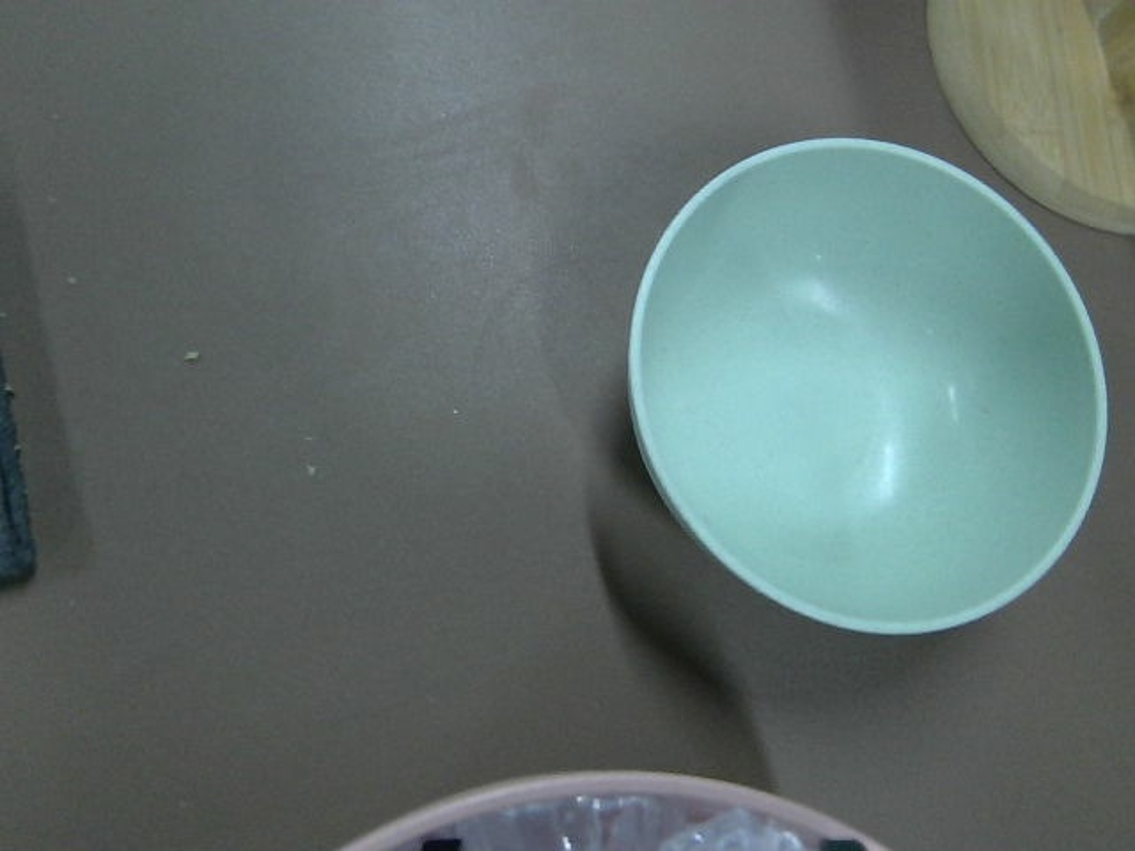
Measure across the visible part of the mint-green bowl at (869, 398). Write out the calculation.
Actual span ≈ 13.5 cm
Edge pixels: (868, 140), (868, 630)
Span in the image = 630 − 140 = 490 px
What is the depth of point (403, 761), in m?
0.23
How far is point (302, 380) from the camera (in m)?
0.25
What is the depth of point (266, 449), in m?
0.25
